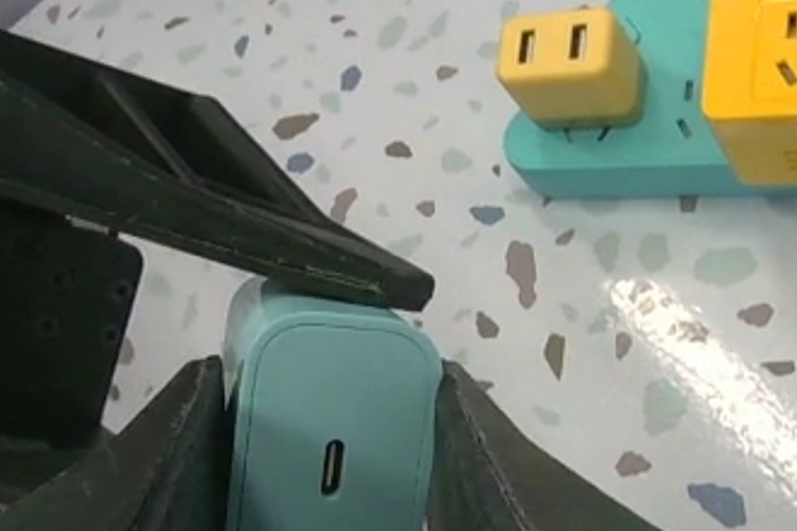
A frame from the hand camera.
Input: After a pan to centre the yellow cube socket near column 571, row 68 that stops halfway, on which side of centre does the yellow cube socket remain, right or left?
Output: Right
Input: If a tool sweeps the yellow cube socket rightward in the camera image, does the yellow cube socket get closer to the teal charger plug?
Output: No
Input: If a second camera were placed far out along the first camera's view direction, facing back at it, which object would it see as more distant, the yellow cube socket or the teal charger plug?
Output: The teal charger plug
